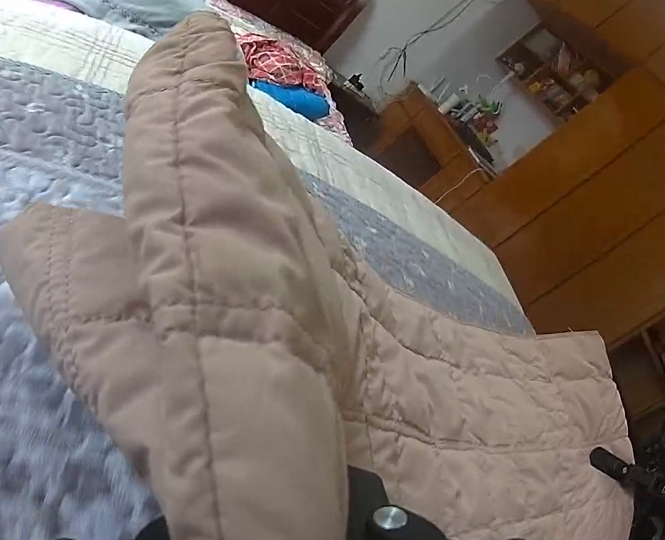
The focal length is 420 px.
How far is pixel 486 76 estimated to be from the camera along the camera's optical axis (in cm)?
294.1

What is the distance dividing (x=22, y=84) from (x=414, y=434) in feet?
1.29

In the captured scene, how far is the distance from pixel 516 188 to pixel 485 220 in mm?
253

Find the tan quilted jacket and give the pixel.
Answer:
[233, 311]

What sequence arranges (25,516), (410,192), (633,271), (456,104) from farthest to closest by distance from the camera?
(456,104) → (633,271) → (410,192) → (25,516)

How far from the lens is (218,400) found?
0.07m

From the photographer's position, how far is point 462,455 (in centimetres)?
16.7

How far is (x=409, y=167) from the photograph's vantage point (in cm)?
271.7

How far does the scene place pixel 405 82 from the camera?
9.557ft

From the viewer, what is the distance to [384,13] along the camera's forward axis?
245.3 centimetres

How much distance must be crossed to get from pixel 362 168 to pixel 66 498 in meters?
0.62

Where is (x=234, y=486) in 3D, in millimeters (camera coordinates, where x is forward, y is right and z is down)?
(58, -15, 33)

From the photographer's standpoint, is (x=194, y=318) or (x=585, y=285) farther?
(x=585, y=285)

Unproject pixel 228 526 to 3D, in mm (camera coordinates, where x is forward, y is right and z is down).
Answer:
(55, -16, 39)

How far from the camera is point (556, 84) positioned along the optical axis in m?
2.44

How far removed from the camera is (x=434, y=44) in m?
2.70

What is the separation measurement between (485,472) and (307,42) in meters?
2.73
